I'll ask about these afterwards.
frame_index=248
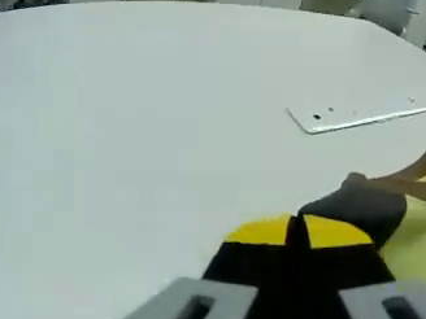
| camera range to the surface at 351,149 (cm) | 27.4 |
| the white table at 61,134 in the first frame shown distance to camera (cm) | 26.1 |
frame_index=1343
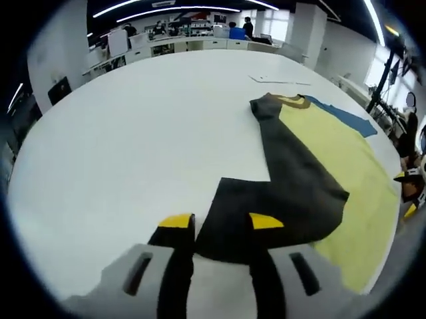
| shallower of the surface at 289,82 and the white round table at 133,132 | white round table at 133,132 |
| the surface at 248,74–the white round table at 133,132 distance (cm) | 37.8 |
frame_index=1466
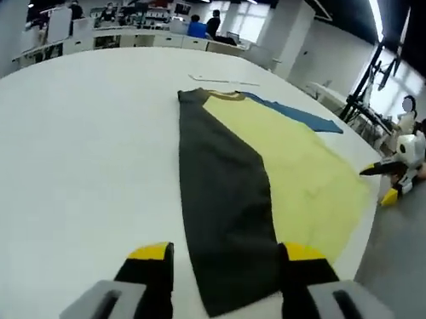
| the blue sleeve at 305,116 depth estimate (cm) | 52.2 |
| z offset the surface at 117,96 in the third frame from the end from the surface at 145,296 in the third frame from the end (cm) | 15.5 |
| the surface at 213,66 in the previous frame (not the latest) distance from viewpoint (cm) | 42.5 |
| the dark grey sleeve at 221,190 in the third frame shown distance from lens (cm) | 20.6 |
